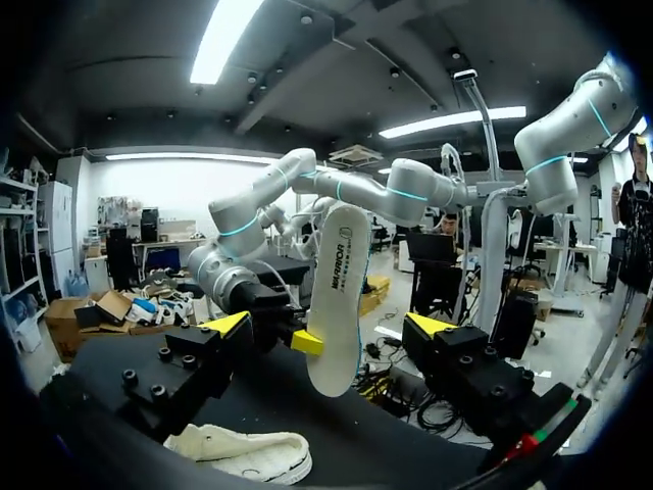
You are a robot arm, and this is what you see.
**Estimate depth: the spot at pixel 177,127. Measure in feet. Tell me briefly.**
Roughly 10.0 feet from the viewpoint.

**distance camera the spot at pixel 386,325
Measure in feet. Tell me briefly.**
6.7 feet or so.

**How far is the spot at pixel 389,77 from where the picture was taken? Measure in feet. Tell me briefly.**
Depth: 8.4 feet.

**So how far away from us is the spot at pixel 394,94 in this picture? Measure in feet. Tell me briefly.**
10.0 feet from the camera.

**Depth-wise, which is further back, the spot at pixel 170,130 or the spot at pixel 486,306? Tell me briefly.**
Farther: the spot at pixel 170,130

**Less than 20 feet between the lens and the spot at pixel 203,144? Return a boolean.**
True

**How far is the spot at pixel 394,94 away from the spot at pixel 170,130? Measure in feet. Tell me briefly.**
The distance is about 14.1 feet.

